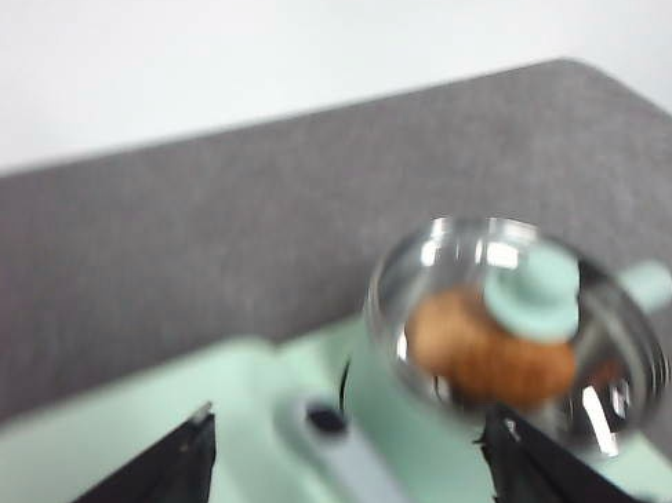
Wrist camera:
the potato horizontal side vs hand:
right
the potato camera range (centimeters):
33.0
